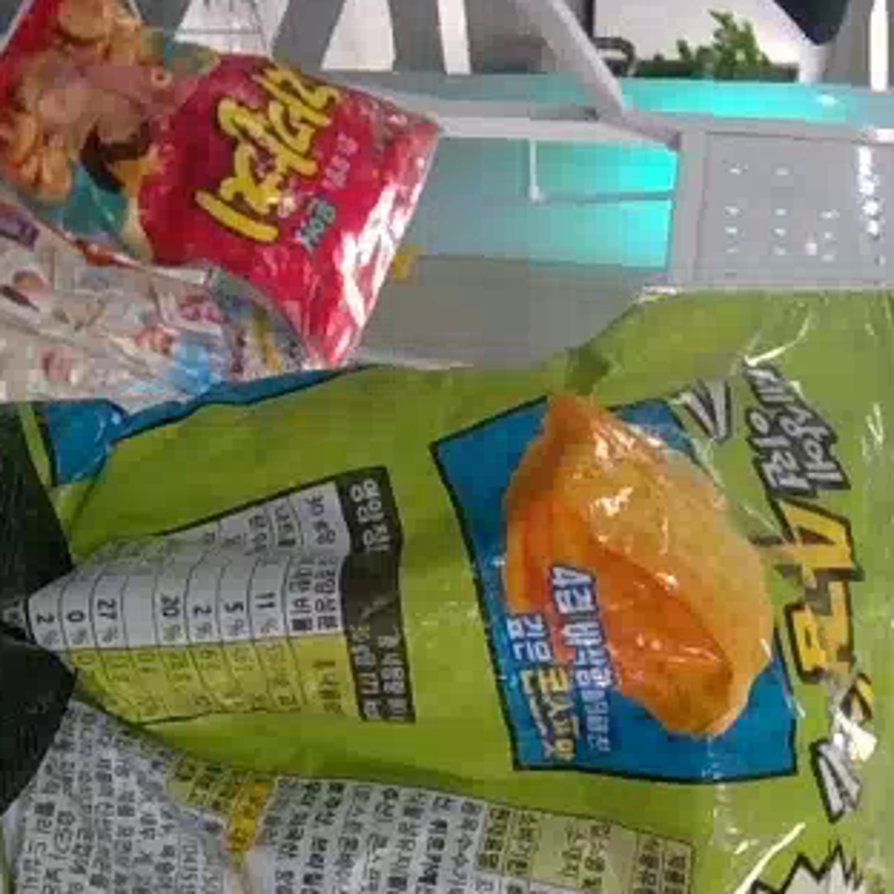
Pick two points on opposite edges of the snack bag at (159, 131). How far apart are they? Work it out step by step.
Physical size ≈ 22.3 cm
Opposite edges: (2, 51), (395, 253)
Size in the image = √((395 − 2)² + (253 − 51)²) = 442 px
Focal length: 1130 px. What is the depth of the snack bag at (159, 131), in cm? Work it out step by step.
Depth = focal length × physical size ÷ size in the image = 1130 × 22.3 ÷ 442 = 57.0 cm
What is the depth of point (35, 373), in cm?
48.2
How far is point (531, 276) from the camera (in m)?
1.997
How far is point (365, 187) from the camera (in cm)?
58.3
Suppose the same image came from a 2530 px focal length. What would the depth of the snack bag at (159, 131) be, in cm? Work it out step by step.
Depth = focal length × physical size ÷ size in the image = 2530 × 22.3 ÷ 442 = 127.6 cm
